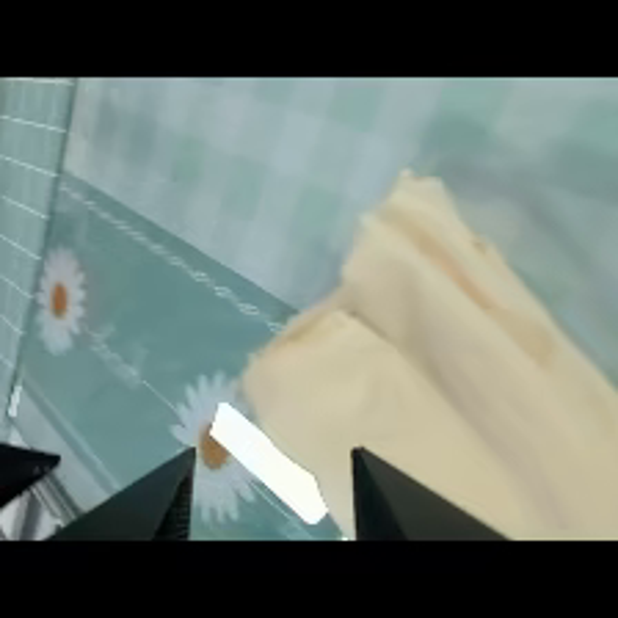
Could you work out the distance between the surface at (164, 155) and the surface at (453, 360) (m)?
0.33 m
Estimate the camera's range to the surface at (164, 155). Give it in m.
0.54 m
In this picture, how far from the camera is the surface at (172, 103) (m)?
0.52 m
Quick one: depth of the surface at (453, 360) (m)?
0.33 m
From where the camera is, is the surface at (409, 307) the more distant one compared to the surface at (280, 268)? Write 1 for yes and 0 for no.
0
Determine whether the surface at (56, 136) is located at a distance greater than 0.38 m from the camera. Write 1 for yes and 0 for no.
1
